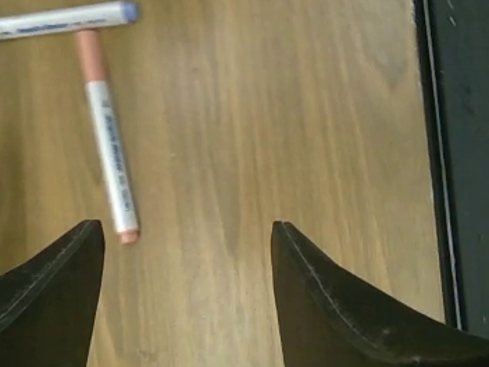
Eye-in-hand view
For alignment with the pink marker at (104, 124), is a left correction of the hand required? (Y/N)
Y.
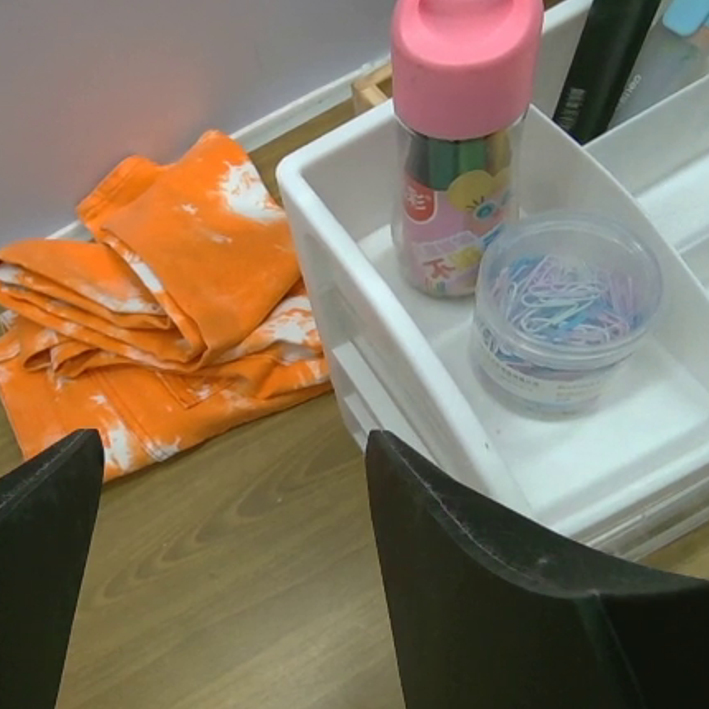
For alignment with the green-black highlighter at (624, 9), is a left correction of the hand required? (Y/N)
N.
